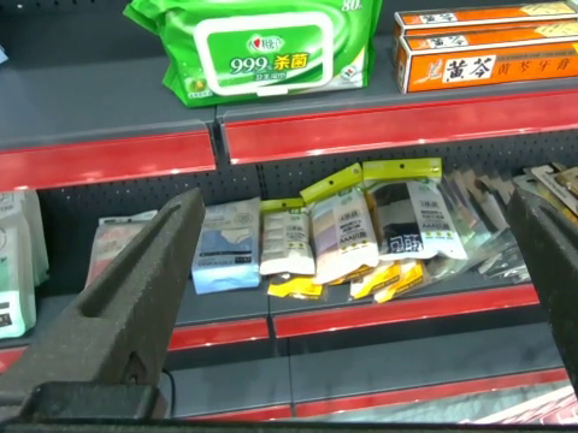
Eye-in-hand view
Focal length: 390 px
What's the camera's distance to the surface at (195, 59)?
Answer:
35.3 centimeters
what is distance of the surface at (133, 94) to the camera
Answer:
42.7 centimeters
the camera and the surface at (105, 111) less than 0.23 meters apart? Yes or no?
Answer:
no
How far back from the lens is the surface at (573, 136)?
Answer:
79.7 centimeters
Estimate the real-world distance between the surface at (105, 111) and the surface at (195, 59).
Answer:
12.1 centimeters
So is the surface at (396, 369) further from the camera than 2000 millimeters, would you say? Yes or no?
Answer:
no
